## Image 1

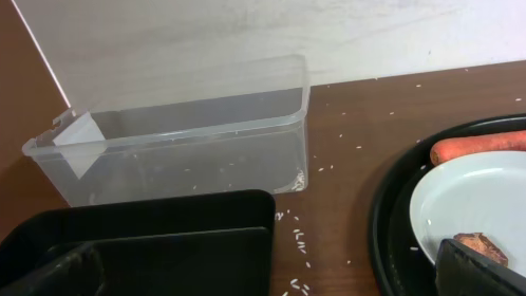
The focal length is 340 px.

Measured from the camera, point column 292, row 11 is 0.557 m away.
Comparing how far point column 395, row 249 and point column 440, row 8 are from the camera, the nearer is point column 395, row 249.
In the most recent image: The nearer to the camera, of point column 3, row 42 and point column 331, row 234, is point column 331, row 234.
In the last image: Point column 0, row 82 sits 0.582 m from the camera.
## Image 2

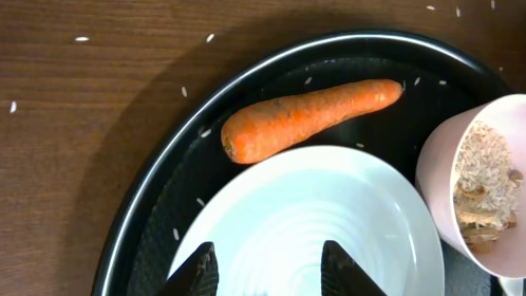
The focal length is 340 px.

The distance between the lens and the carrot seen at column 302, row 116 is 0.195 m.
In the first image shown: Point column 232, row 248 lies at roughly 0.325 m from the camera.
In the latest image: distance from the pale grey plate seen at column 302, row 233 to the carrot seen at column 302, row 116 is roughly 0.079 m
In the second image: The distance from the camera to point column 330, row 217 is 0.229 m.
